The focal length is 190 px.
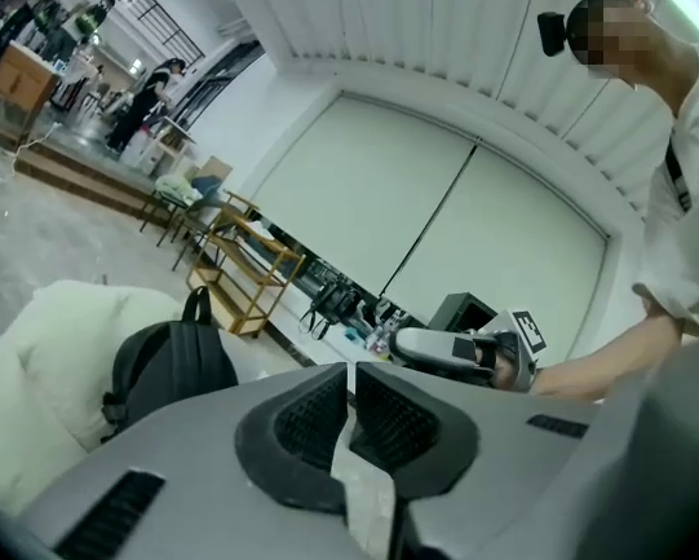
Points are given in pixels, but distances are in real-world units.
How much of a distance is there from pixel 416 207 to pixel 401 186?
244 millimetres

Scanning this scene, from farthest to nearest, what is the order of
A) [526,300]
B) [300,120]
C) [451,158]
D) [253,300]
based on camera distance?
[300,120] → [451,158] → [526,300] → [253,300]

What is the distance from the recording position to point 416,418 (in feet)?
0.252

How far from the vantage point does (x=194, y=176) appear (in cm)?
200.5

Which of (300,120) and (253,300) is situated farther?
(300,120)

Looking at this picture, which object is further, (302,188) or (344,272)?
(302,188)

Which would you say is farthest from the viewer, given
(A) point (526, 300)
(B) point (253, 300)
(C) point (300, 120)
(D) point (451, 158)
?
(C) point (300, 120)

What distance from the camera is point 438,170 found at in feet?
5.031

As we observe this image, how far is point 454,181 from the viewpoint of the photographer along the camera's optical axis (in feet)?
4.916

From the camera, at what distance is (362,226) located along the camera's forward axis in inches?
64.79

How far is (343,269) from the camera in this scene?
5.423 feet

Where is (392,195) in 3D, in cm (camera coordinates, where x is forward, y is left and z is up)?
(160.9, -37.8, 74.2)

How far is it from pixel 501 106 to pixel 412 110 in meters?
0.924

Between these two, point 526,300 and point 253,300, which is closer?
point 253,300

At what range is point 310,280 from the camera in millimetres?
1879

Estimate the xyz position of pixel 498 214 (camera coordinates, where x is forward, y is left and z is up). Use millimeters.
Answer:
(1394, -1294, 554)

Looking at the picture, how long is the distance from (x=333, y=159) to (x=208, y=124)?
93.83 inches

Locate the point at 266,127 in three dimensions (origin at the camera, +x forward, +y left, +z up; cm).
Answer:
(180.6, 98.4, 177.7)

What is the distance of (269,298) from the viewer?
155.6 centimetres

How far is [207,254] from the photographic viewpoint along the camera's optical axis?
177.7 cm

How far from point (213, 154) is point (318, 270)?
7.069ft

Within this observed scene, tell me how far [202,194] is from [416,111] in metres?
2.400

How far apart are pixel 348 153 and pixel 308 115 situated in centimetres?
76.7
